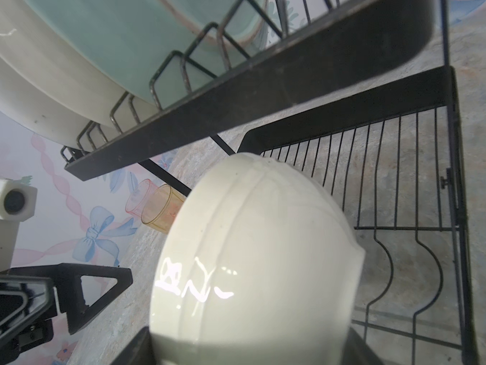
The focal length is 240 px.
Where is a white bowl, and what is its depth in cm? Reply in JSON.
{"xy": [260, 265], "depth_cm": 7.6}
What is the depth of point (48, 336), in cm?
23.2
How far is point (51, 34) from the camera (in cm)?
12.4
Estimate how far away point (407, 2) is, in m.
0.059
